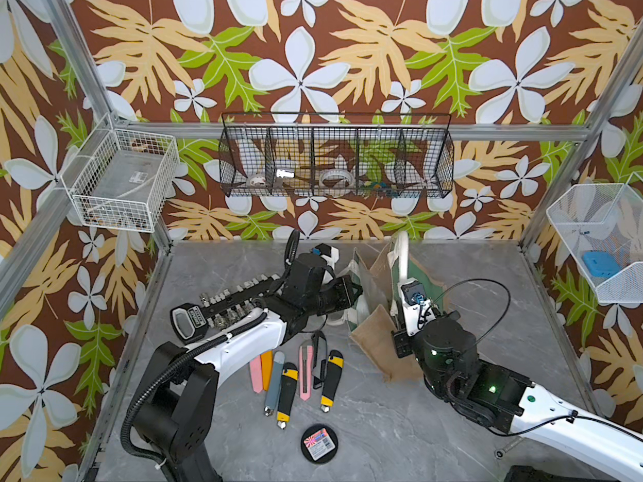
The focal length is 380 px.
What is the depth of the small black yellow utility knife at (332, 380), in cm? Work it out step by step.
Real size ≈ 14.9 cm
Endpoints: (328, 411), (337, 349)
Size in pixels = √((337 − 328)² + (411 − 349)²) = 63 px
Depth = focal length × real size / size in pixels = 380 × 14.9 / 63 = 89.9 cm
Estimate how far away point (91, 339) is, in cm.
88.6
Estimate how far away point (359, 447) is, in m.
0.840
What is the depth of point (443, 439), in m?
0.849
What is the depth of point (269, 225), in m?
1.216
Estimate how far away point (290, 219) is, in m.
1.196
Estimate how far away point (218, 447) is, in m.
0.833
